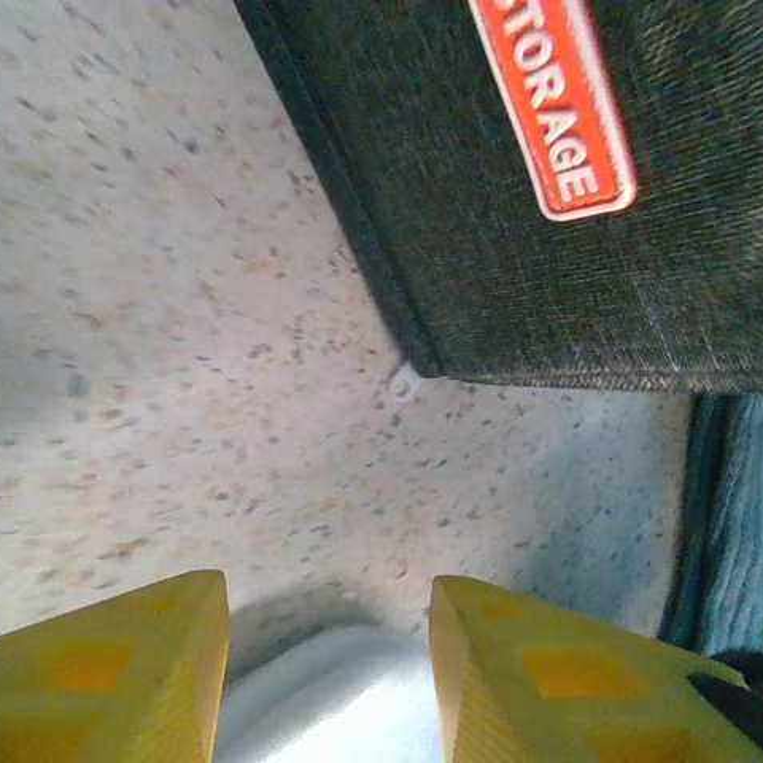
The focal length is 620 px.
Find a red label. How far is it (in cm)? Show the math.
Position in the image: (557, 105)
Edges: (511, 116), (609, 83)
Span in the image = √((609 − 511)² + (116 − 83)²) = 103 px
Real span ≈ 1.8 cm
Depth = focal length × real span / span in the image = 620 × 1.8 / 103 = 10.8 cm
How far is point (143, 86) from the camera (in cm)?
14.1
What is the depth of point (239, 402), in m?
0.153
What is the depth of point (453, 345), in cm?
15.6
